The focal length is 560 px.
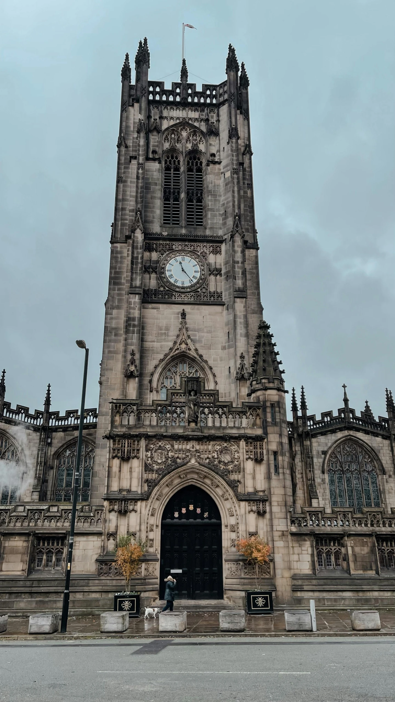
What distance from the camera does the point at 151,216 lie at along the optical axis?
38781 millimetres

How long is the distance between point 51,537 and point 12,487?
19156mm

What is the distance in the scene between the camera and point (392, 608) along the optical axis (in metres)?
22.2

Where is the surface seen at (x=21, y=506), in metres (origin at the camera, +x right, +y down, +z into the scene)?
(-7.72, 6.84, 24.45)

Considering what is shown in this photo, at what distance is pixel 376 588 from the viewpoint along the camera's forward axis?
73.6ft

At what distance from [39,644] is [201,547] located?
9711 millimetres

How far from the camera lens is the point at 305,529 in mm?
22938

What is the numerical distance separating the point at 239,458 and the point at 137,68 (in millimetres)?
32984

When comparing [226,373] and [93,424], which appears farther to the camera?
[93,424]

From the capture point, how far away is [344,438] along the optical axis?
1641 inches

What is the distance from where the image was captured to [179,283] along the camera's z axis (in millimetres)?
37062

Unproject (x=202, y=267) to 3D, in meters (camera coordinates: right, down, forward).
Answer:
(0.32, -5.66, 37.59)

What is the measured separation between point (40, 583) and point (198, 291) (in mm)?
20788

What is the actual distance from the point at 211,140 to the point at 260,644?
36405mm

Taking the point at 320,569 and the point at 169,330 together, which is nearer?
the point at 320,569

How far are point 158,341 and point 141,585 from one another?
1654 cm

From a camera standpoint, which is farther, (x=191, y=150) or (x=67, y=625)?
(x=191, y=150)

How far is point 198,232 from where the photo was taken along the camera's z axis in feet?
128

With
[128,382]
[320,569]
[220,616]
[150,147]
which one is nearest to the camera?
[220,616]

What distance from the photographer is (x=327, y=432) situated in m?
41.3

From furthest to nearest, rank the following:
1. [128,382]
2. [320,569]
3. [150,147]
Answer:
1. [150,147]
2. [128,382]
3. [320,569]

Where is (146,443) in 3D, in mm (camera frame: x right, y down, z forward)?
(-2155, 3898, 23562)

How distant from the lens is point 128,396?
1260 inches
